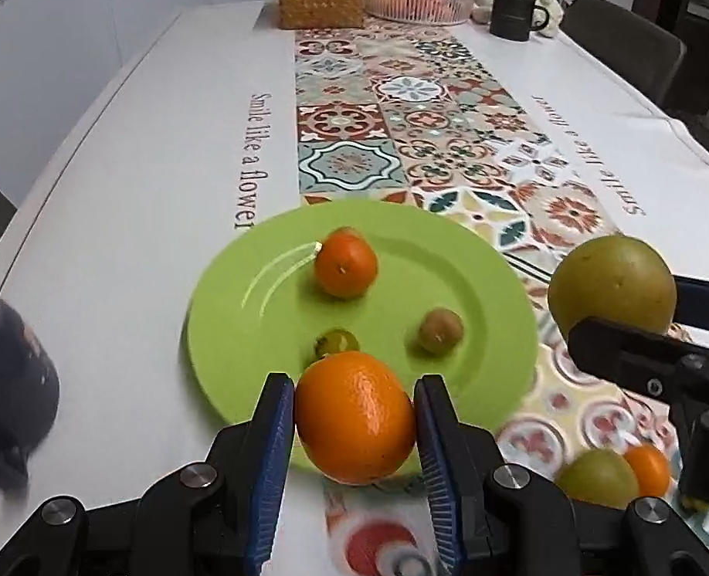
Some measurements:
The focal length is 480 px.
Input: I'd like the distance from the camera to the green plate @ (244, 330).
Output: I'd say 28.8cm.
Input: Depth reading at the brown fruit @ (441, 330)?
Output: The depth is 27.3cm.
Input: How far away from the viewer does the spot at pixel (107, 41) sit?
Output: The camera is 145.2cm from the spot at pixel (107, 41).
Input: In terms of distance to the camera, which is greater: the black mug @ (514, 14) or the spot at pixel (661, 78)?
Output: The black mug @ (514, 14), it's more distant.
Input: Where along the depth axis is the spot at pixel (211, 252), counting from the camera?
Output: Its depth is about 35.2cm.
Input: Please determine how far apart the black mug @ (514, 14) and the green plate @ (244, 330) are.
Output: The distance is about 80.4cm.
